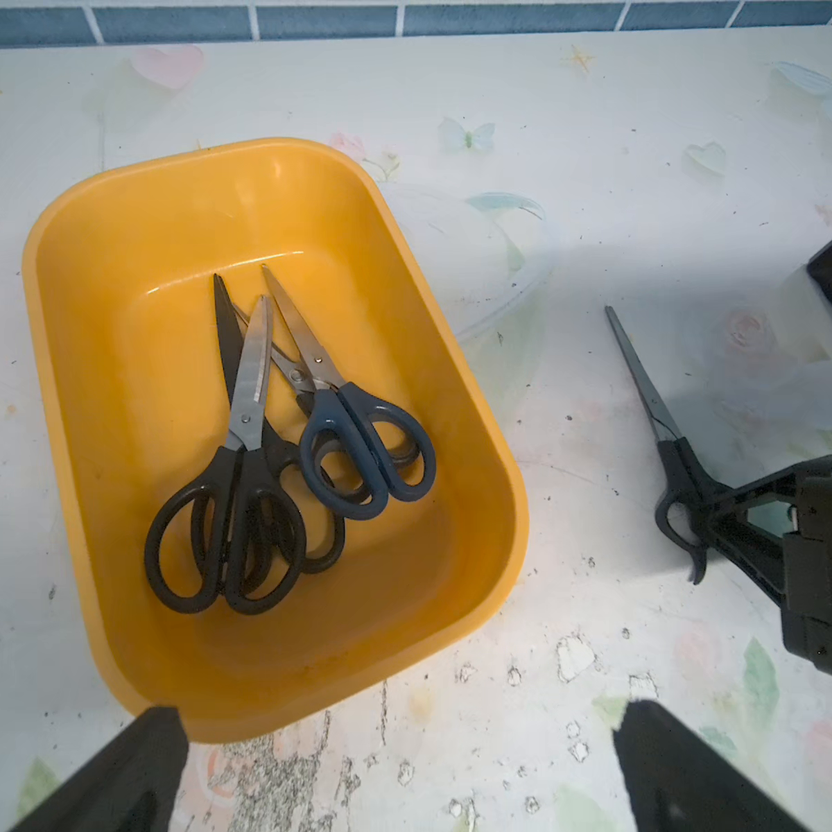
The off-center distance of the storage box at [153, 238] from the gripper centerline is 5 in to the left.
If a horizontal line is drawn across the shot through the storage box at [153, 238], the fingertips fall below it.
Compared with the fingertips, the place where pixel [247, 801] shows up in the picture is lower.
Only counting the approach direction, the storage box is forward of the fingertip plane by 8 in.
